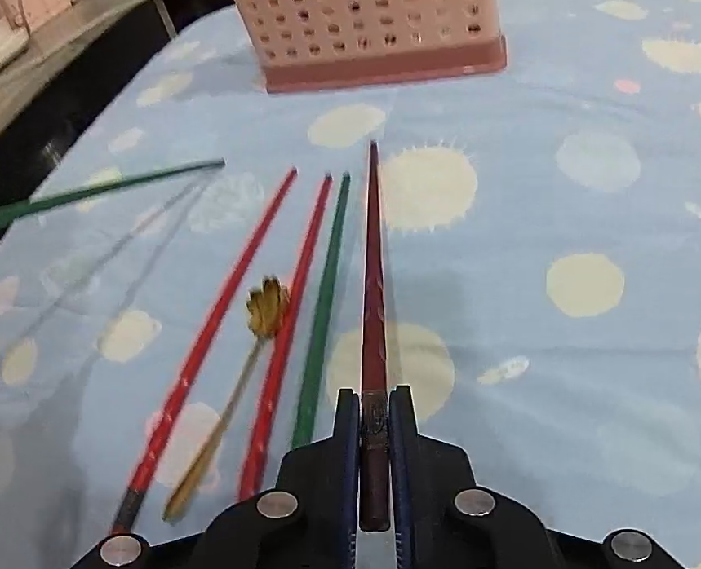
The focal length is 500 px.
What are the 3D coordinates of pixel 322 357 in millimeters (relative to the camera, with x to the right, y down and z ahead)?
(-12, 31, 216)

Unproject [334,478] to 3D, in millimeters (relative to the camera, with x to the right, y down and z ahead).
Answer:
(-3, 35, 87)

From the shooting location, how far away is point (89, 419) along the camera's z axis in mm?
228

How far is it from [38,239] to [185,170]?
139mm

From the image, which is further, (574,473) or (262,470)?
(262,470)

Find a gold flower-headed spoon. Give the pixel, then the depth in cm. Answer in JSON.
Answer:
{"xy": [263, 309], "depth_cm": 23.3}

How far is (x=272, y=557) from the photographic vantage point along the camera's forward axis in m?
0.07

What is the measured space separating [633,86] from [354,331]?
0.790 ft

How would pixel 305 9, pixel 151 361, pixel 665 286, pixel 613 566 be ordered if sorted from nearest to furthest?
pixel 613 566 → pixel 665 286 → pixel 151 361 → pixel 305 9

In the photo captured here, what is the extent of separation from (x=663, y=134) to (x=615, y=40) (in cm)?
12.6

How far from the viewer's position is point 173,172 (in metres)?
0.34

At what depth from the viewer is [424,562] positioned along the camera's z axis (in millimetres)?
67

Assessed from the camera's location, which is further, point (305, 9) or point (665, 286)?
point (305, 9)

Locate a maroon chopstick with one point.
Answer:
(374, 288)

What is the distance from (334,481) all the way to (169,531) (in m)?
0.14

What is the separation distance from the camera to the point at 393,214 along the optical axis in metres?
0.26

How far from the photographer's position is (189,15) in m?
0.75

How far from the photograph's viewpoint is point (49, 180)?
401 millimetres

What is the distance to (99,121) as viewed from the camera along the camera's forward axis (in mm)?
447
